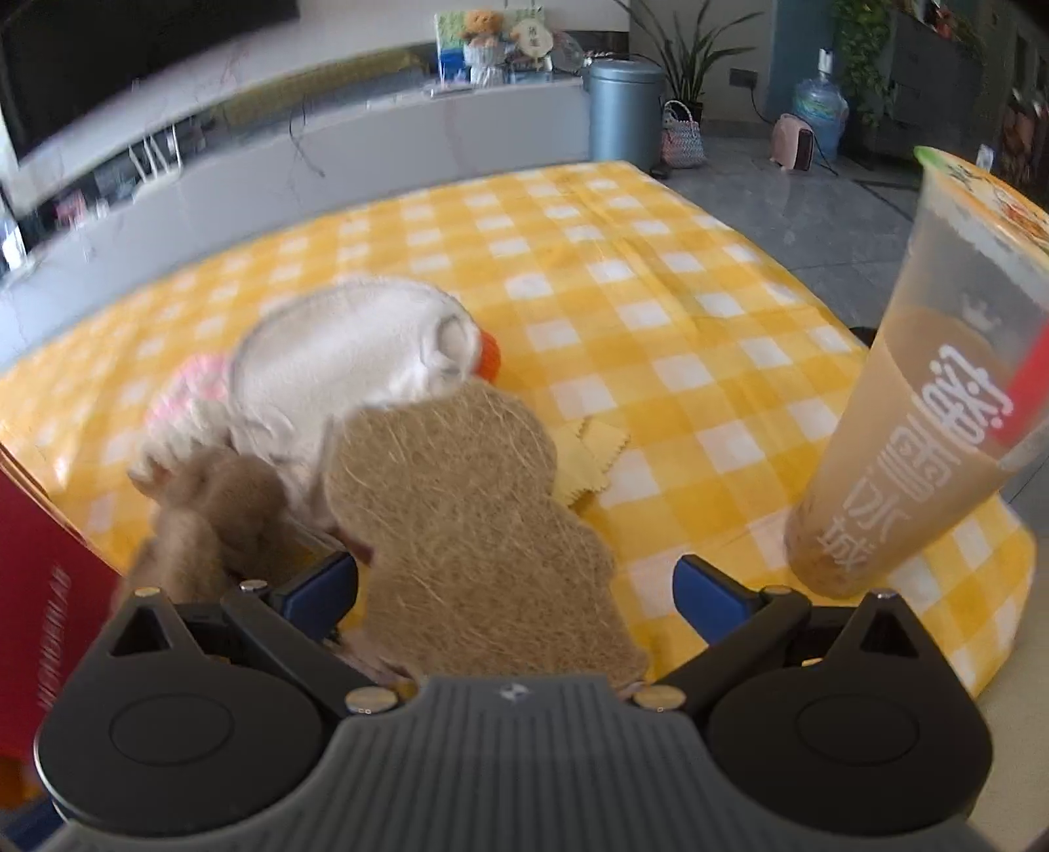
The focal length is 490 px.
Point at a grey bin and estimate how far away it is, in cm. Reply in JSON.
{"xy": [624, 90], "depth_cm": 111.3}
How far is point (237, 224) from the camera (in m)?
1.238
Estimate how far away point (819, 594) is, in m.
0.176
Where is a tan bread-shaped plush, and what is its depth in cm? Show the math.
Position in the image: (490, 578)
Opposite edges: (370, 582), (583, 524)
Size in pixels = sqrt((583 - 370)^2 + (582 - 524)^2) = 221 px
Physical size ≈ 6.1 cm
Distance = focal length * physical size / size in pixels = 490 * 6.1 / 221 = 13.5 cm
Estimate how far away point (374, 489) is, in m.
0.138
